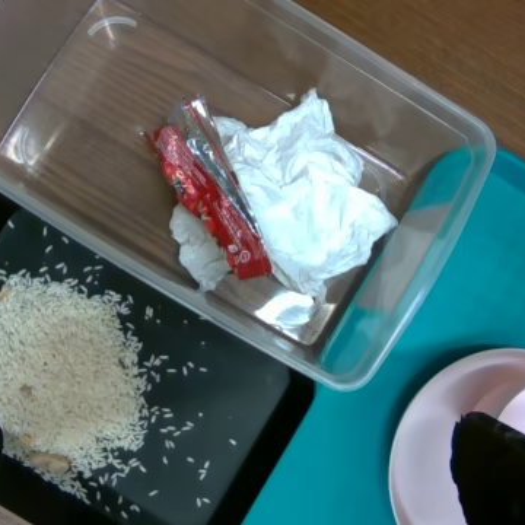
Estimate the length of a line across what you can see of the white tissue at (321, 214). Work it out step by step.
Physical size ≈ 12.4 cm
Endpoints: (281, 115), (345, 272)
Apparent size = √((345 - 281)² + (272 - 115)²) = 170 px
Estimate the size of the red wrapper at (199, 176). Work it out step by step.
Physical size ≈ 12.2 cm
Endpoints: (173, 115), (243, 279)
Apparent size = √((243 - 173)² + (279 - 115)²) = 178 px
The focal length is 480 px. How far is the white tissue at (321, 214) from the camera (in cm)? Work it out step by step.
Depth = focal length · physical size / apparent size = 480 · 12.4 / 170 = 35.0 cm
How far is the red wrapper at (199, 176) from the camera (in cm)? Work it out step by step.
Depth = focal length · physical size / apparent size = 480 · 12.2 / 178 = 32.9 cm
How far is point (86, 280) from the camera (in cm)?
35.9
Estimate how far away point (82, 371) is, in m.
0.354
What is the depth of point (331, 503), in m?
0.361
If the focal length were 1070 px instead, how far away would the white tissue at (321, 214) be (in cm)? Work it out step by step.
Depth = focal length · physical size / apparent size = 1070 · 12.4 / 170 = 78.0 cm
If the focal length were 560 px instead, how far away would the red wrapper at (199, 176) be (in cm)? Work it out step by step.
Depth = focal length · physical size / apparent size = 560 · 12.2 / 178 = 38.4 cm
